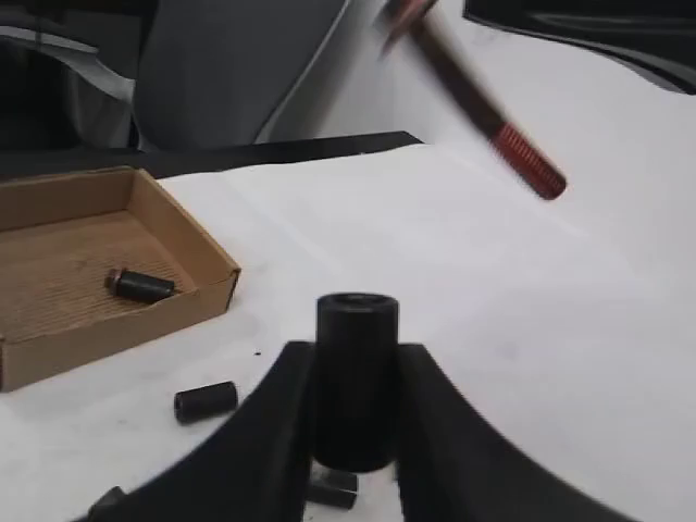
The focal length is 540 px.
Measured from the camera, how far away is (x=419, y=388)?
9.4 centimetres

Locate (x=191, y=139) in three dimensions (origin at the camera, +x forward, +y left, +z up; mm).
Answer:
(1043, 305, 190)

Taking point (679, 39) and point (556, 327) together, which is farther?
point (556, 327)

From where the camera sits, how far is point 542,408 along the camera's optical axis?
40.7 cm

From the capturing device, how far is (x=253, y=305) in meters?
0.42

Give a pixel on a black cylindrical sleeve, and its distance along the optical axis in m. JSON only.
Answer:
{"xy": [358, 327], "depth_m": 0.096}

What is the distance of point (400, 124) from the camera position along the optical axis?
35.39 inches

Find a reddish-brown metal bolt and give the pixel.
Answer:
(511, 147)

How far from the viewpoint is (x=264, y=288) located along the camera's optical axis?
1.438 ft

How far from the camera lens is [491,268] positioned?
56.2cm

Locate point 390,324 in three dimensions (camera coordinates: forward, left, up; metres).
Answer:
(0.100, -0.008, -0.016)

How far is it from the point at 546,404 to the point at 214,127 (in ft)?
2.57

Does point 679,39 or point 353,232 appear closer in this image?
point 679,39

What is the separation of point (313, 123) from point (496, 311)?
0.67 meters

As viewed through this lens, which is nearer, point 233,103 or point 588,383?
point 588,383

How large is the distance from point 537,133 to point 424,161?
155 mm

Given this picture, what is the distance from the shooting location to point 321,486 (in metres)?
0.29

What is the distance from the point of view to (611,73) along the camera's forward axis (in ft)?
2.12

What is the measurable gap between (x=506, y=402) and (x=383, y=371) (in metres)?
0.34
